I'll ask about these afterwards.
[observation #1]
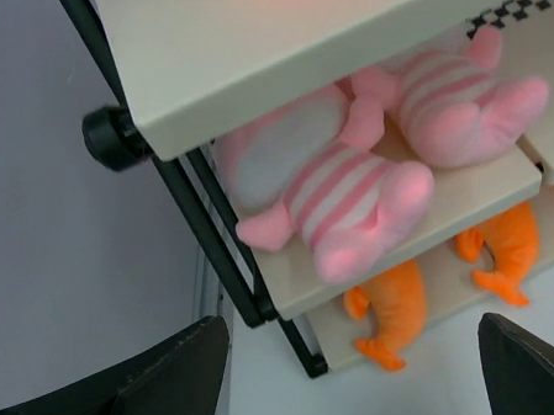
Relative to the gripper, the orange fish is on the right.
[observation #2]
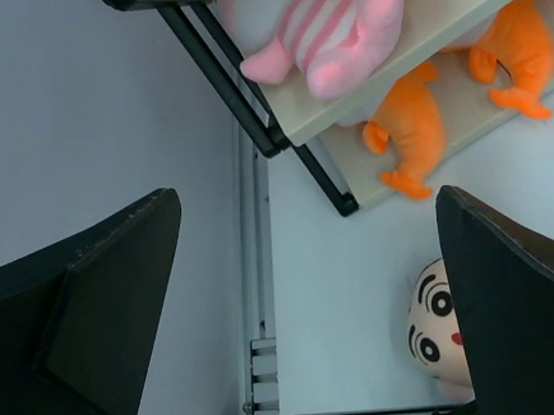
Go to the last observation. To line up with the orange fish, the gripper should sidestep right.
